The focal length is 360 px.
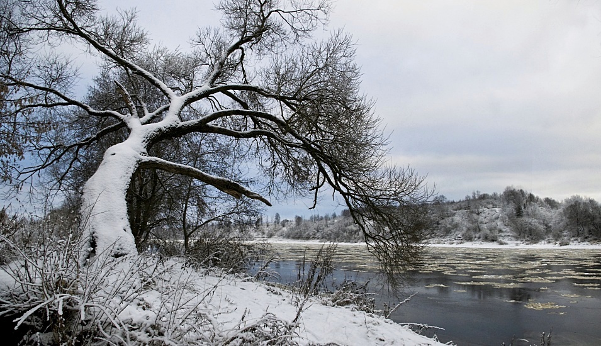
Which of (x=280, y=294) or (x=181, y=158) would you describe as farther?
(x=181, y=158)

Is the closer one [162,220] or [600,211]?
[162,220]

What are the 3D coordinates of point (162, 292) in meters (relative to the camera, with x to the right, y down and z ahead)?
(-1.28, 1.11, 3.29)

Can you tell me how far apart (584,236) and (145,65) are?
67701 mm

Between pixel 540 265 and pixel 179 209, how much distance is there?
90.8ft

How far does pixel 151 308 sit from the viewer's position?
139 inches

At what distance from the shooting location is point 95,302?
2789 mm

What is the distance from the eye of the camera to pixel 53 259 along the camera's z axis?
3699 millimetres

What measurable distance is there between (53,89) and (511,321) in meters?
15.1

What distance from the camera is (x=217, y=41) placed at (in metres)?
10.8

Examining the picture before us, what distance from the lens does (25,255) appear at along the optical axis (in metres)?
2.81

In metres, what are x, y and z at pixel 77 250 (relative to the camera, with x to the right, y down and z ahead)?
(-2.01, 0.69, 3.19)

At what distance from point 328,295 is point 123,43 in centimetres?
870

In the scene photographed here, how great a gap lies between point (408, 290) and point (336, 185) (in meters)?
9.32

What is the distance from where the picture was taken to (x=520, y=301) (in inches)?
575

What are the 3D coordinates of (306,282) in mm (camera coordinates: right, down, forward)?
(162, 2809, 9133)

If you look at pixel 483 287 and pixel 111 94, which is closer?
pixel 111 94

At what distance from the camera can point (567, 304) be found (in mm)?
13914

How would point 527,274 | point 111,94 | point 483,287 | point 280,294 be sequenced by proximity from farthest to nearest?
point 527,274 > point 483,287 > point 111,94 > point 280,294

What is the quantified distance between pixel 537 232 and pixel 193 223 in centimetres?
6694

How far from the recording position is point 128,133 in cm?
1069

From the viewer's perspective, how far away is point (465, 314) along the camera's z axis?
41.4 ft

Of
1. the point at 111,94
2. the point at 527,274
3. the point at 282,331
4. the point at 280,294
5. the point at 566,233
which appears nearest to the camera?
the point at 282,331
